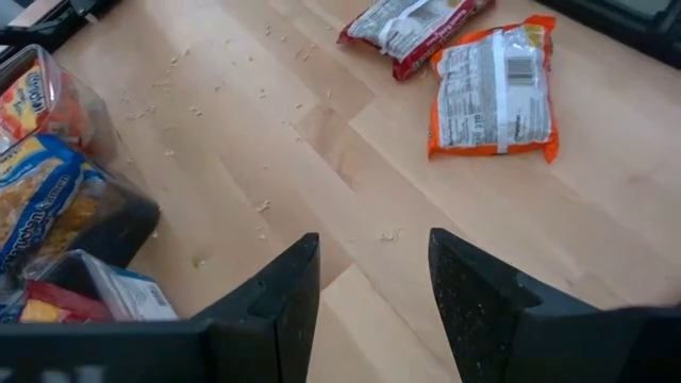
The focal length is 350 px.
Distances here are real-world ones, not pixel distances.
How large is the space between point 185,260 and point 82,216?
111 millimetres

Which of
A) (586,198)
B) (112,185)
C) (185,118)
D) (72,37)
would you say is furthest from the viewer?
(72,37)

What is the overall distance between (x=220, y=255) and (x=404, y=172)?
0.719 feet

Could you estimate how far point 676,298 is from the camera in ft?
0.85

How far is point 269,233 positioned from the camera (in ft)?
1.22

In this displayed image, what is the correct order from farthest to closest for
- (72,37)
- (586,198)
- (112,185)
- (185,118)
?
(72,37) > (185,118) > (112,185) > (586,198)

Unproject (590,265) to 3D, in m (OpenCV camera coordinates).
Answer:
(0.207, 0.062, 0.281)

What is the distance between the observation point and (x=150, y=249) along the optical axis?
41.0cm

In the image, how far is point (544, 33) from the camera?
319 millimetres

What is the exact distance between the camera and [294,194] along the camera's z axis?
0.38 metres

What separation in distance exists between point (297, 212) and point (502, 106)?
224mm

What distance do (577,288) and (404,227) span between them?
0.488 ft

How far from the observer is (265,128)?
1.385 ft

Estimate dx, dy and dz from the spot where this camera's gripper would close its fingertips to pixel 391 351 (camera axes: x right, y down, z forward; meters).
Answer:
(0.036, 0.123, 0.192)

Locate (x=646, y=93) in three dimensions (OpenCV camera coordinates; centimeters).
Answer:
(28.1, -8.9, 31.2)

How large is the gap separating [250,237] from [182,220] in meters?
0.10

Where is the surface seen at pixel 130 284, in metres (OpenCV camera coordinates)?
(-0.197, 0.089, 0.324)

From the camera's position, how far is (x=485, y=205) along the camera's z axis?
1.049ft

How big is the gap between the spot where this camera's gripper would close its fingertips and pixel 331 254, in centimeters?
24.1

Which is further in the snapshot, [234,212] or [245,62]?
[245,62]

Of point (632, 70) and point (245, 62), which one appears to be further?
point (245, 62)

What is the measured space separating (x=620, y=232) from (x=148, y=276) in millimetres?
471

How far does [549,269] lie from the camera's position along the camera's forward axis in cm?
28.8

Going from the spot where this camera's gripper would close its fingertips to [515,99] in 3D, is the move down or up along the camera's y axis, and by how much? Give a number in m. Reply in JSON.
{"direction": "up", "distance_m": 0.098}

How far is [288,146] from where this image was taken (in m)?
0.40

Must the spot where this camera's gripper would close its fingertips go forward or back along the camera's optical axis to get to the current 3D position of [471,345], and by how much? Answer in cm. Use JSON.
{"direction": "back", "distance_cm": 3.1}

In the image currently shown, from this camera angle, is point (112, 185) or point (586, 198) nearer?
point (586, 198)
